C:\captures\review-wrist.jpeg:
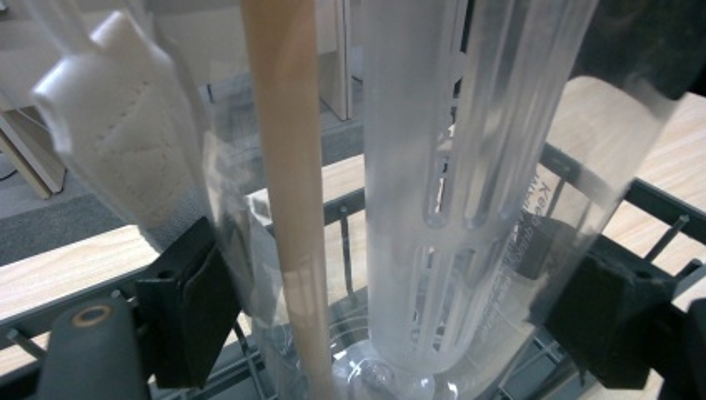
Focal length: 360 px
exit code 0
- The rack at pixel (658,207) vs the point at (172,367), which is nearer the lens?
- The point at (172,367).
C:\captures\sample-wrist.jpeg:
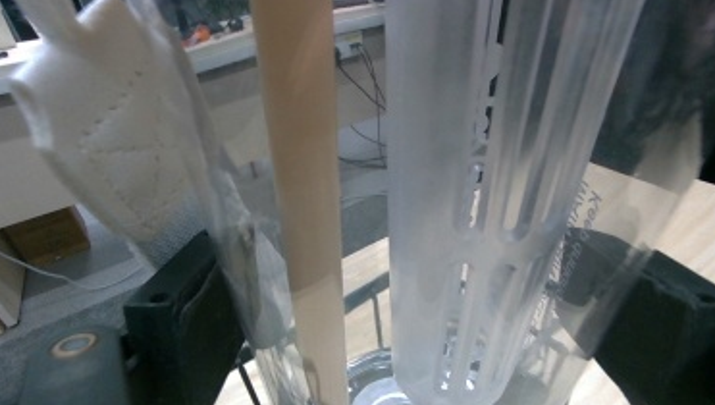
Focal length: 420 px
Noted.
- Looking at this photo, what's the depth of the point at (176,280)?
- Around 0.073 m.
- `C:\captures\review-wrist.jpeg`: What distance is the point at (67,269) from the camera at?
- Around 0.252 m.
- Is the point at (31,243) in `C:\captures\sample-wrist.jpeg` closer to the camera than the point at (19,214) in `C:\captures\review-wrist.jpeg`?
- No.
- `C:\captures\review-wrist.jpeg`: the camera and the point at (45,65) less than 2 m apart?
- Yes.
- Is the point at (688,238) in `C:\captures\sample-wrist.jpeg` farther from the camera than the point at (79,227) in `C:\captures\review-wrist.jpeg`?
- No.
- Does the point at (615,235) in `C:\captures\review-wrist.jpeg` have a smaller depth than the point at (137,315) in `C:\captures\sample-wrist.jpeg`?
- No.
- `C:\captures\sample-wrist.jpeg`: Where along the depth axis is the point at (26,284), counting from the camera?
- Around 1.506 m.
